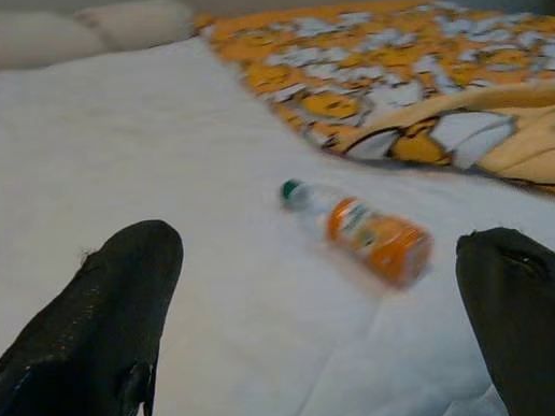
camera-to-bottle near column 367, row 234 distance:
43.9 centimetres.
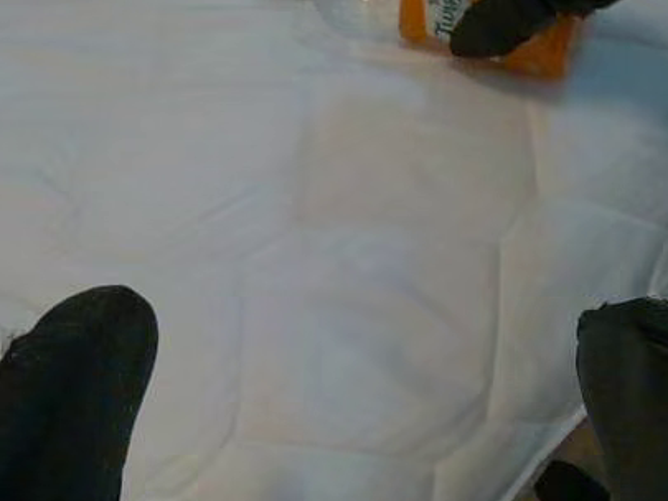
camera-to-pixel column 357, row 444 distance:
29.5 centimetres.
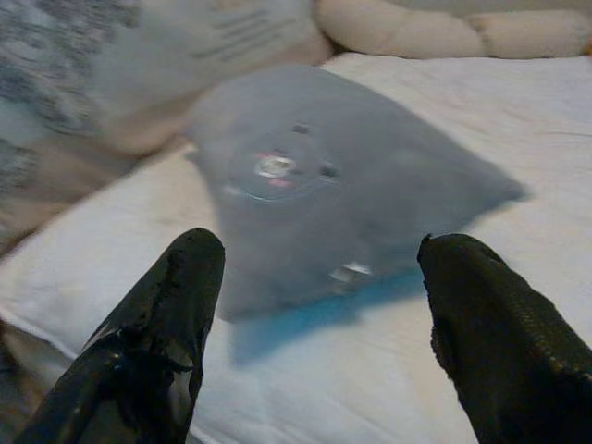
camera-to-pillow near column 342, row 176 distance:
31.3 centimetres.
